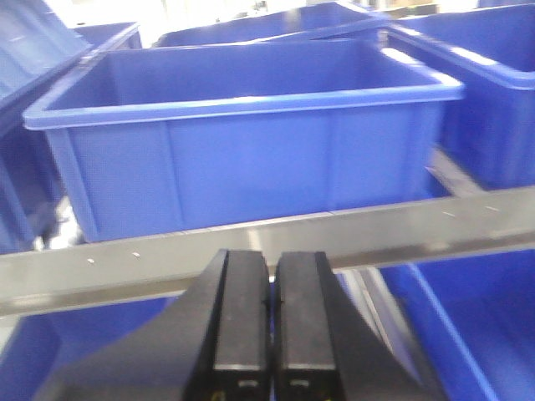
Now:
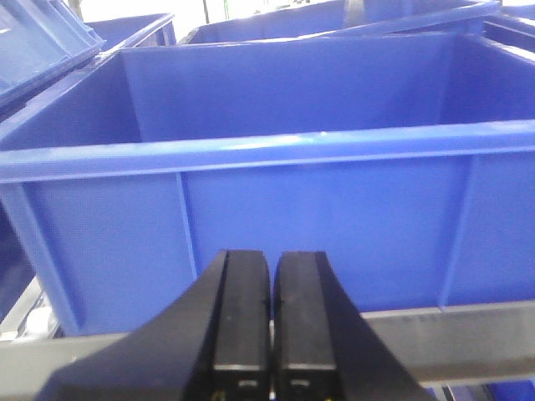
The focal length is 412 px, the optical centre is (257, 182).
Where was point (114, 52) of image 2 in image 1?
[103, 53]
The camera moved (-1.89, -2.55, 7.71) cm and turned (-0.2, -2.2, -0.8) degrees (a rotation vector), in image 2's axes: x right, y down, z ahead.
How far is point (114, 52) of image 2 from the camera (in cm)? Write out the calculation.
Match in image 1: (103, 53)
Lens distortion: small
Corrected for the turn = (103, 53) rotated by (0.2, 2.2, 0.8) degrees = (122, 51)
Shift in x = 122 − 114 = 8 px, too small to triangulate
Depth by eye ≈ 53.6 cm
